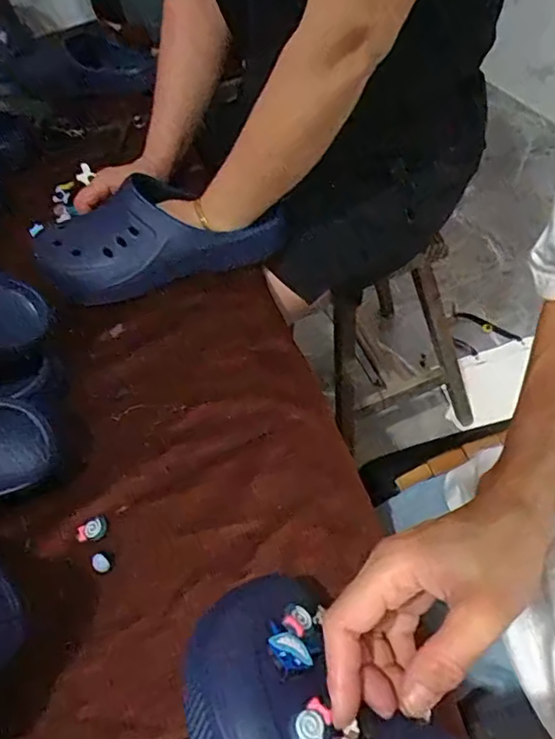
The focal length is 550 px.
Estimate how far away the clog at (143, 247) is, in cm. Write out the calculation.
Edge pixels: (45, 273), (276, 208)
True size ≈ 27.2 cm
Size in the image = sqrt((276 - 45)^2 + (273 - 208)^2) = 240 px
Distance = focal length * true size / size in the image = 550 * 27.2 / 240 = 62.3 cm
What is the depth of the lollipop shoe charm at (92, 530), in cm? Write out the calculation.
Edge pixels: (76, 539), (107, 521)
True size ≈ 2.9 cm
Size in the image = sqrt((107 - 76)^2 + (539 - 521)^2) = 36 px
Distance = focal length * true size / size in the image = 550 * 2.9 / 36 = 44.3 cm
